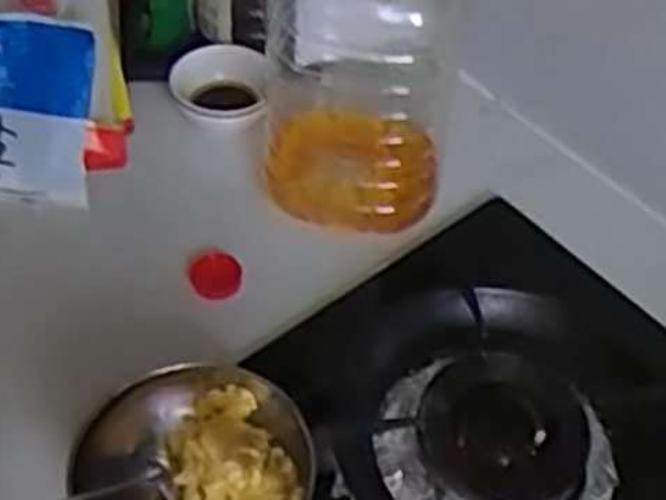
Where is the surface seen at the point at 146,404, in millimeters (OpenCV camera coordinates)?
(-129, 107, 699)

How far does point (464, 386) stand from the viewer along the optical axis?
2.399ft

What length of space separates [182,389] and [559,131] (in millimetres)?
545

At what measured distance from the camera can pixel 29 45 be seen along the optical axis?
2.797 ft

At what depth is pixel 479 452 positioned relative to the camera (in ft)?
2.316

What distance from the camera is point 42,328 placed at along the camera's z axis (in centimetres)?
123.6

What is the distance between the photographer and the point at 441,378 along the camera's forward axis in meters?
0.729

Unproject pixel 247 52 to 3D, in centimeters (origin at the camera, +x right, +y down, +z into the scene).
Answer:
(-8.3, -19.2, 95.5)

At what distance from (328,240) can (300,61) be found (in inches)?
13.02

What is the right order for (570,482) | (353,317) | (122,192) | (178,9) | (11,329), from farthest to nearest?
(11,329) > (122,192) > (178,9) > (353,317) > (570,482)

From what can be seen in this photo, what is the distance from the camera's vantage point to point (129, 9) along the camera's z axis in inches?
39.66

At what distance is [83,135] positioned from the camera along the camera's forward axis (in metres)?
0.893

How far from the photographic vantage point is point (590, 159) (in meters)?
1.049

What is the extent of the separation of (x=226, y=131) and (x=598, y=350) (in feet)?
1.270

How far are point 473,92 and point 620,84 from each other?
0.172m

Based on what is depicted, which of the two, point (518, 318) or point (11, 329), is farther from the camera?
point (11, 329)

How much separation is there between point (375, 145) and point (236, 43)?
0.765 ft

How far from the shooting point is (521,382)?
74.3cm

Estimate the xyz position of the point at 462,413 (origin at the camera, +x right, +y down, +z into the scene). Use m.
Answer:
(0.092, 0.116, 0.720)

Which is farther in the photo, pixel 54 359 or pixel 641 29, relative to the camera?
pixel 54 359

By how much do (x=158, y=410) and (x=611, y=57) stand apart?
61.8 cm

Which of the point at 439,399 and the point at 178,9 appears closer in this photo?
the point at 439,399

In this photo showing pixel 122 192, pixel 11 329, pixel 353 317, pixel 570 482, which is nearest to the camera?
pixel 570 482
